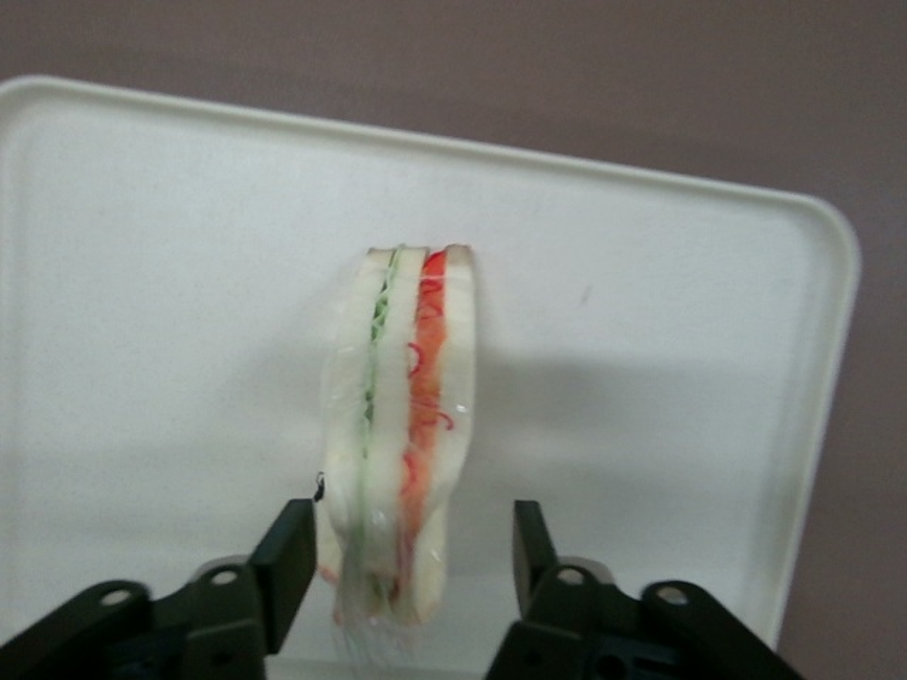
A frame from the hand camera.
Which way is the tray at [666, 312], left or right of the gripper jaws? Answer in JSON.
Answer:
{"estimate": "right"}
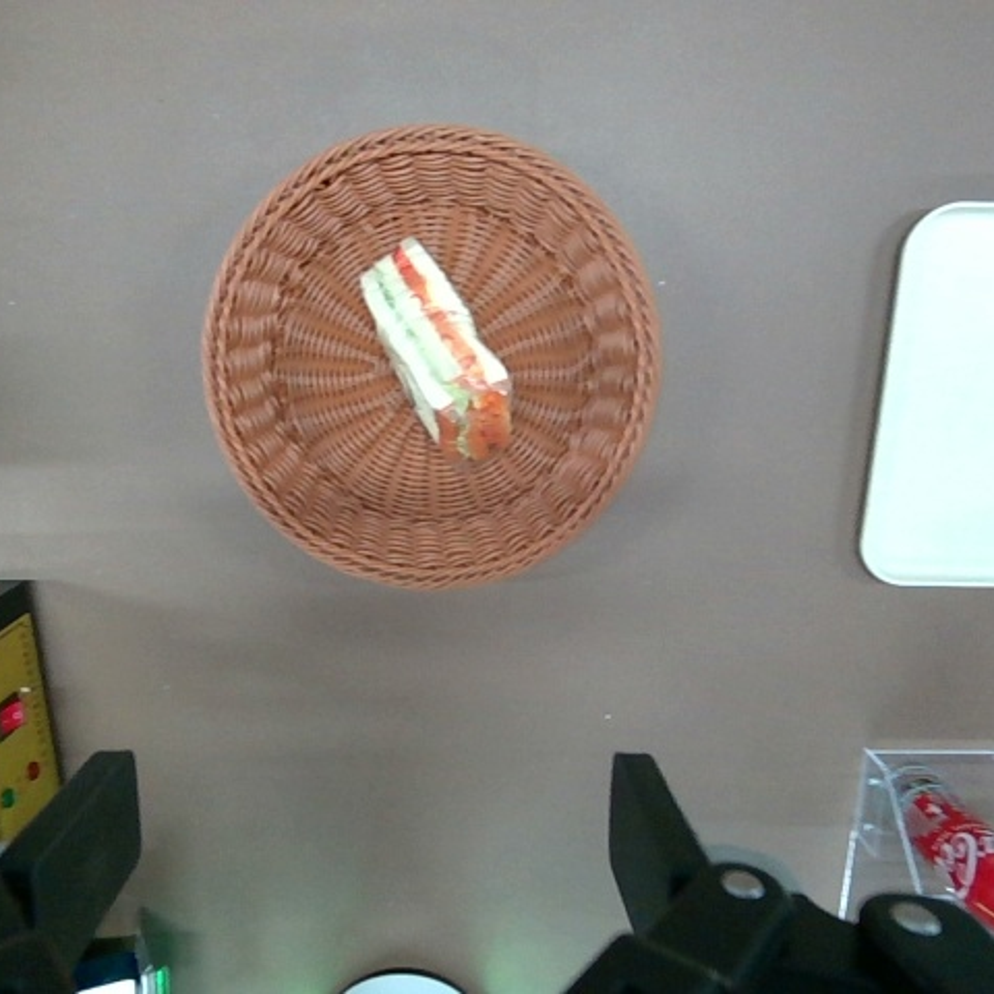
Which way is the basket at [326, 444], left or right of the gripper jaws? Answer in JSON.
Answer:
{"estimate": "left"}
